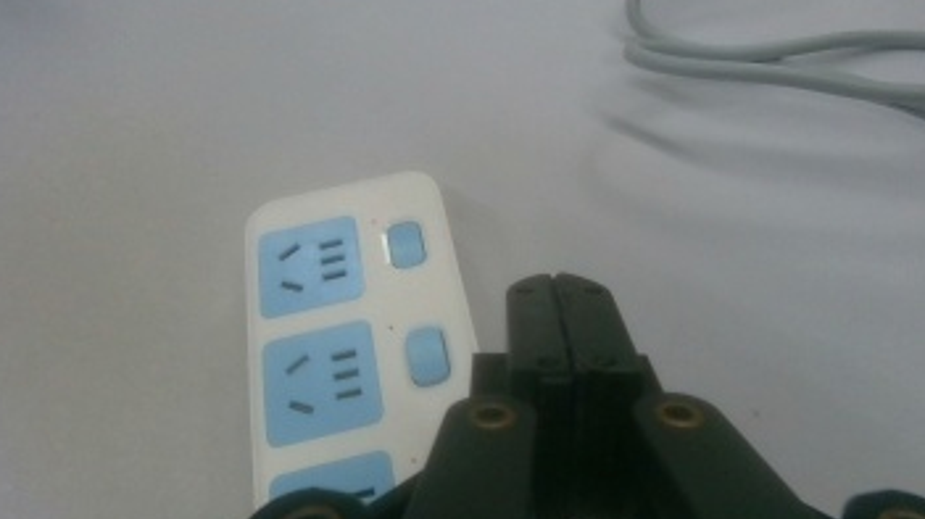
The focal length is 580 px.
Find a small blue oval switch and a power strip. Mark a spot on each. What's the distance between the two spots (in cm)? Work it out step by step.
Small blue oval switch: pixel (428, 356), depth: about 17.4 cm
Power strip: pixel (362, 338), depth: about 17.8 cm
Offset in the image plane: about 2.2 cm
Depth offset = 17.8 - 17.4 = 0.4 cm
Straight-line distance = sqrt(offset in the image plane^2 + depth offset^2) = sqrt(2.2^2 + 0.4^2) = 2.2 cm
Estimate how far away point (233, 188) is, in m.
0.24
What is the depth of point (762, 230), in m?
0.23
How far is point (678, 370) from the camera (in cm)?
20.1
